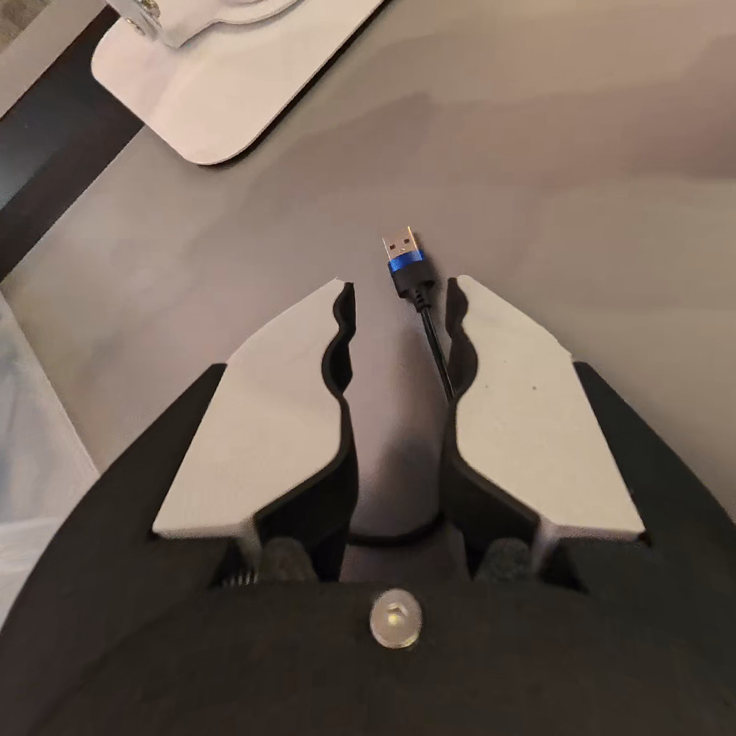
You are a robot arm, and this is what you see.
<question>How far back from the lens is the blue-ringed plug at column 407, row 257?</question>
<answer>15.9 cm</answer>
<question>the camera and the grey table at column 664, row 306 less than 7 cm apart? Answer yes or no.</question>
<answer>no</answer>
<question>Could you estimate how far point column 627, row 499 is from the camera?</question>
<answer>6.5 cm</answer>
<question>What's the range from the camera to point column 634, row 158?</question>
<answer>14.3 cm</answer>
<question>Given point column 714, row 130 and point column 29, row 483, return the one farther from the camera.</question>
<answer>point column 29, row 483</answer>
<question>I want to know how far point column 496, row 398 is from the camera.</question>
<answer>8.3 cm</answer>
